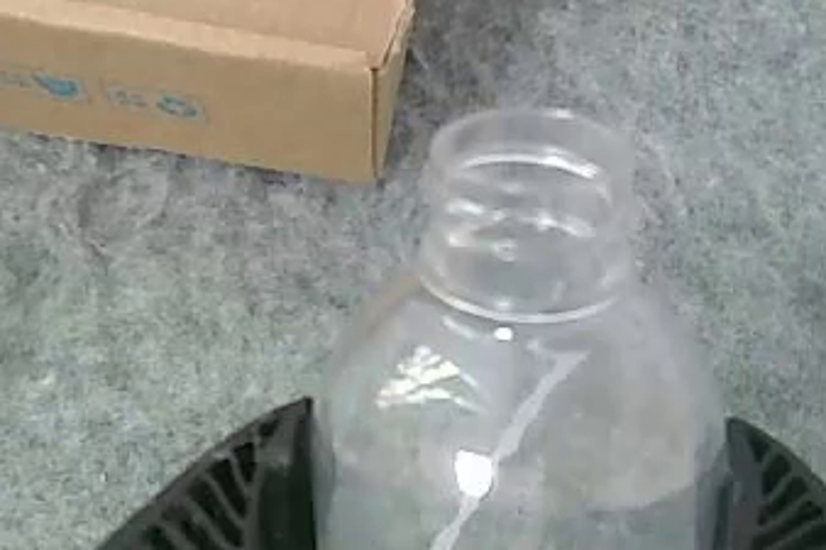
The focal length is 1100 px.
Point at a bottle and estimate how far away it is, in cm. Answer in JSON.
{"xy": [516, 473], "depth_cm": 11.8}
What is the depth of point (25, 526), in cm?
21.7
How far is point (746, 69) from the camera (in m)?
0.257
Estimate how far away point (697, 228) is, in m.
0.244
